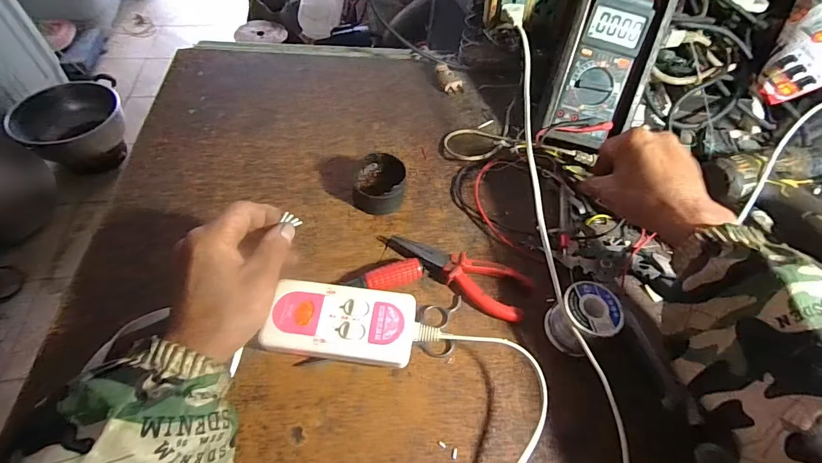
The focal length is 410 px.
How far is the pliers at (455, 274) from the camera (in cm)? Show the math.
Edge pixels: (379, 238), (530, 288)
Real size parallel to the image plane ~ 15.9 cm
Size in the image = sqrt((530 - 379)**2 + (288 - 238)**2) = 159 px
Depth = focal length * real size / size in the image = 410 * 15.9 / 159 = 41.0 cm
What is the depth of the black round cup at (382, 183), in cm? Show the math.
Edge pixels: (379, 152), (379, 215)
Real size parallel to the image plane ~ 7.0 cm
Size in the image = 215 - 152 = 63 px
Depth = focal length * real size / size in the image = 410 * 7.0 / 63 = 45.6 cm
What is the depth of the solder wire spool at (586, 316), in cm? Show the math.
Edge pixels: (548, 339), (616, 295)
Real size parallel to the image plane ~ 7.4 cm
Size in the image = sqrt((616 - 548)**2 + (339 - 295)**2) = 81 px
Depth = focal length * real size / size in the image = 410 * 7.4 / 81 = 37.5 cm
